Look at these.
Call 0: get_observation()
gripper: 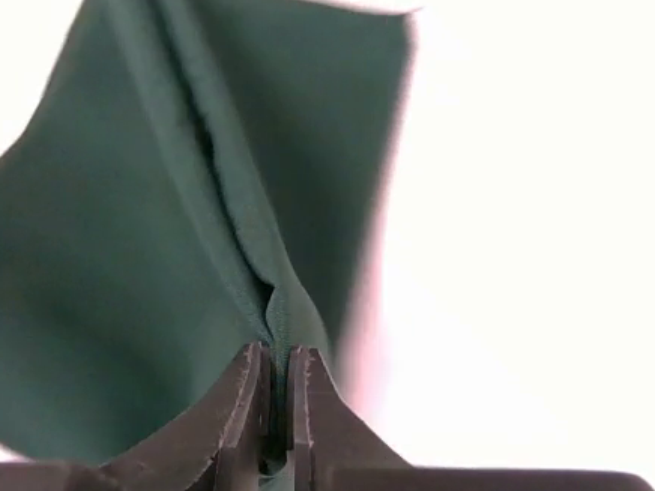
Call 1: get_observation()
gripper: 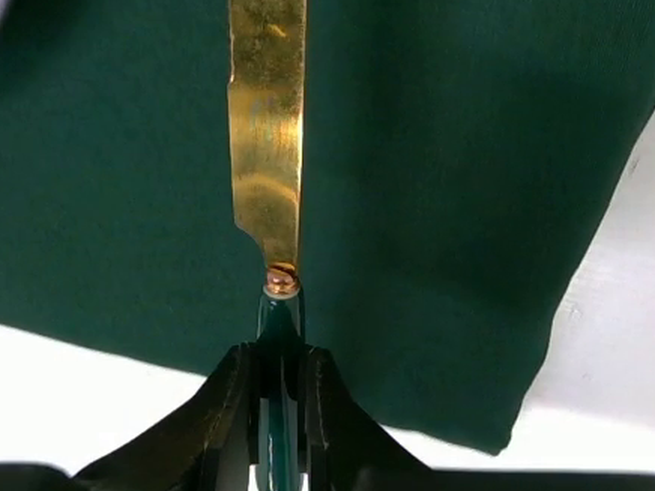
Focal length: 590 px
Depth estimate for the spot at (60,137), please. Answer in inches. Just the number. 6.8
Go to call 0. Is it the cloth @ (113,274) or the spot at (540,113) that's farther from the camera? spot at (540,113)
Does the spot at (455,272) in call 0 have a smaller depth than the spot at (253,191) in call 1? No
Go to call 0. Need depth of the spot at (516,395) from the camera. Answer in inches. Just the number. 13.1
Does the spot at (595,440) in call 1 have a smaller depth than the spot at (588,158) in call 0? Yes
